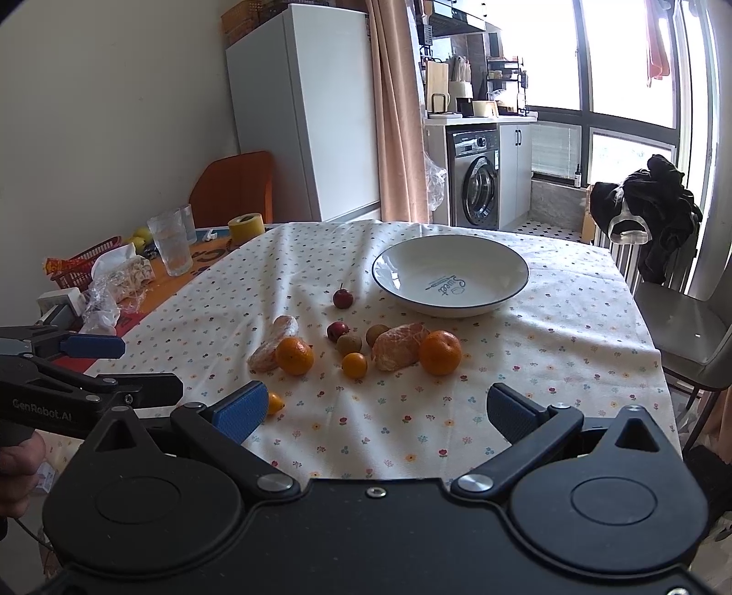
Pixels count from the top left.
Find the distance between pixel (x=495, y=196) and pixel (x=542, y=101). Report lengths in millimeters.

1148

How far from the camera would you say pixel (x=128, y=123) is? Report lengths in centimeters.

96.6

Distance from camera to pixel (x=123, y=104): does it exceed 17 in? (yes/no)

Yes.

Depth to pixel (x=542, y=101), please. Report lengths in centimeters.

224.5

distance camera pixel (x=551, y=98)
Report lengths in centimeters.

217.3

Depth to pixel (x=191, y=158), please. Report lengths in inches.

49.2

